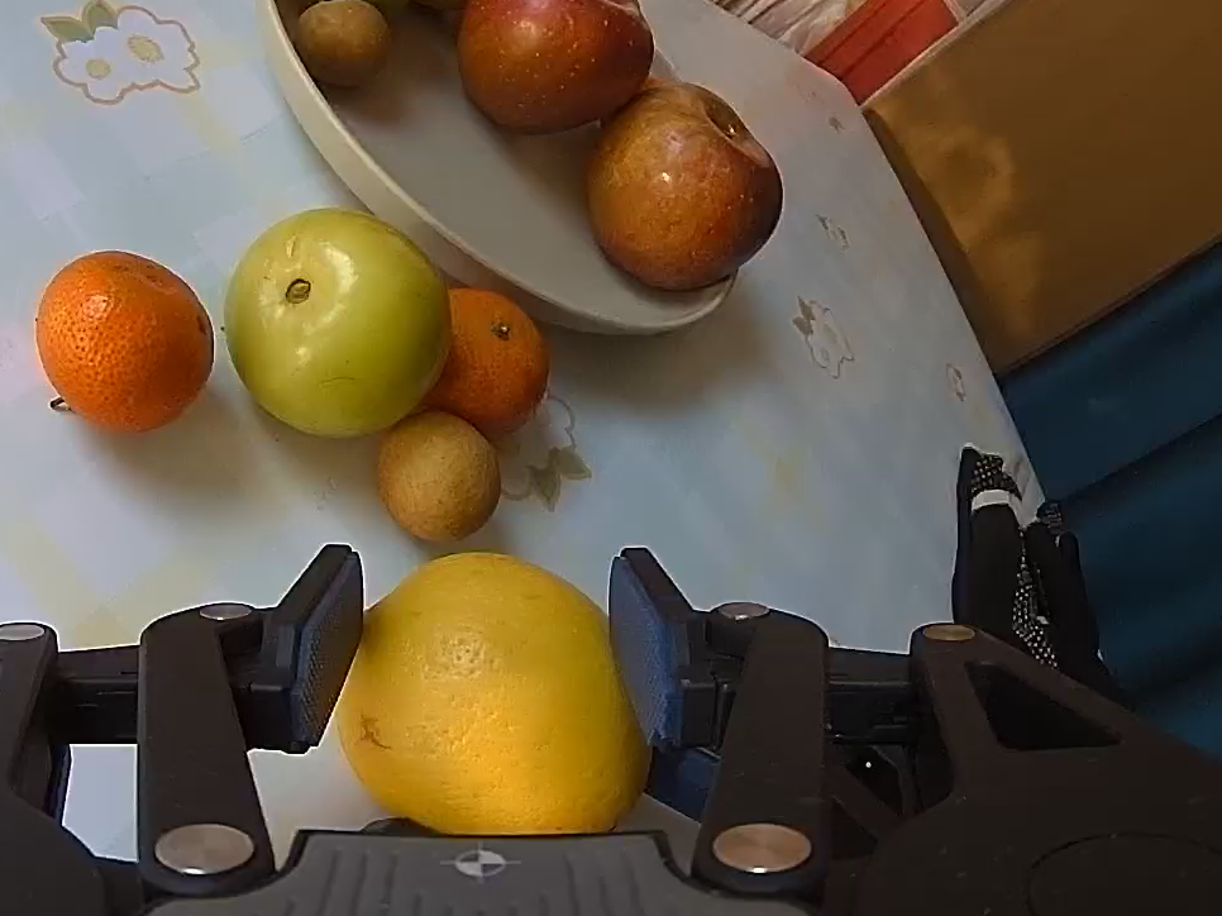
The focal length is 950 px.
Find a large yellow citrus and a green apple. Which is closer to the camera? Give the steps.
Large yellow citrus: pixel (483, 704), depth ~ 13.4 cm
Green apple: pixel (335, 309), depth ~ 18.2 cm
Compare the depths: 13.4 < 18.2
Closer to the camera: large yellow citrus
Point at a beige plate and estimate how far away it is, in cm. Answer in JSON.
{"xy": [497, 206], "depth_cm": 28.9}
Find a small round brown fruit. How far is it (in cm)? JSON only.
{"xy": [343, 36], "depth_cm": 25.3}
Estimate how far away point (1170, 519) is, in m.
0.636
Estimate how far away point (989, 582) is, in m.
0.351
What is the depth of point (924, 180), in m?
0.812
